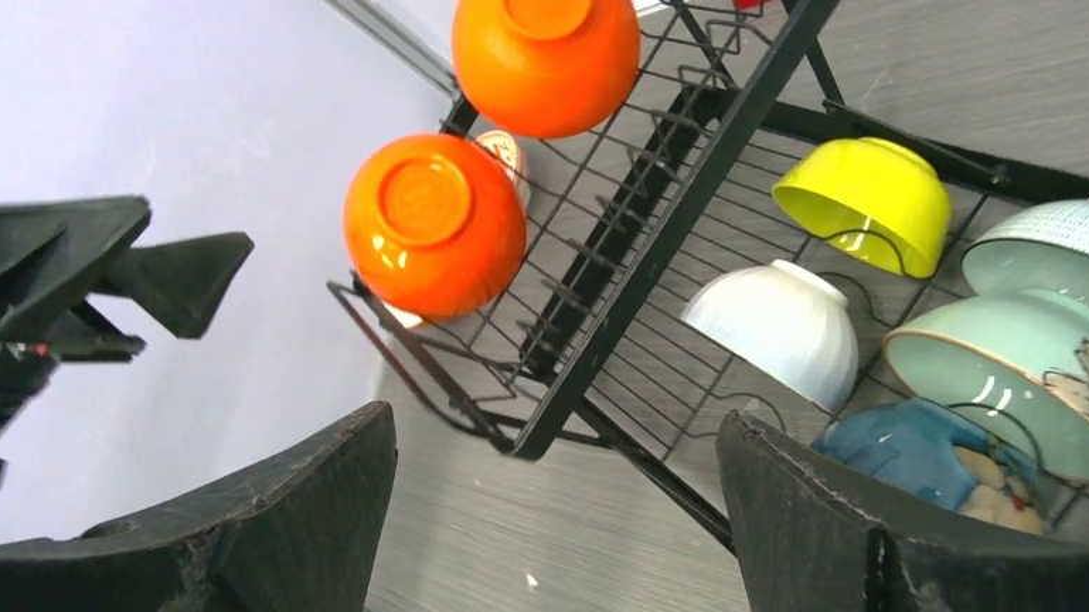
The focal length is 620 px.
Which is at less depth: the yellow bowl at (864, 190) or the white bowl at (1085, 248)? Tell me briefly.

Closer: the white bowl

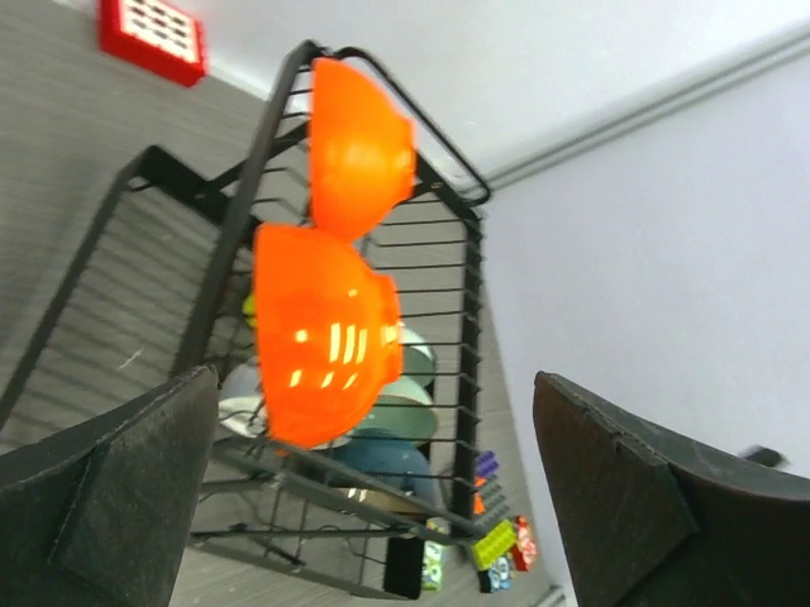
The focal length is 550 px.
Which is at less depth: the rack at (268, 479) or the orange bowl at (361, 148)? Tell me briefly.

Closer: the rack

